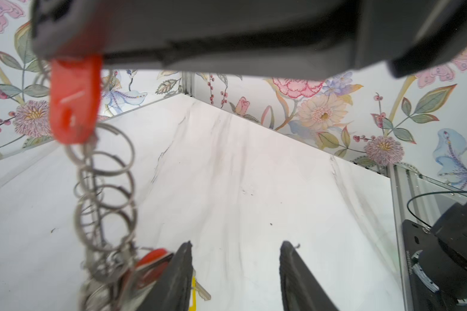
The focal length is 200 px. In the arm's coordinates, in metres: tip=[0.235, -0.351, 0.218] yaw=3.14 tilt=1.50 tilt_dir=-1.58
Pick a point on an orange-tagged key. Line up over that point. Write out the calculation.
Orange-tagged key: at (76, 96)
Where the gripper would land: below the image
Gap right in the image ≈ -0.050 m
Gap up in the image ≈ -0.003 m
Image right, in the arm's axes = (cos(yaw), sin(yaw)) = (cos(3.14), sin(3.14)) = (-1.000, 0.002)
Image up, in the arm's axes = (-sin(yaw), cos(yaw)) = (-0.002, -1.000)
Move = gap right · image right + gap up · image up = -0.050 · (-1.000, 0.002) + (-0.003) · (-0.002, -1.000) = (0.050, 0.003) m
New position = tip + move = (0.235, -0.351) + (0.050, 0.003) = (0.285, -0.348) m
Distance to move = √(0.050² + 0.003²) = 0.050 m
Lined up before the move (within 0.02 m)? 0.050 ≥ 0.02, so no
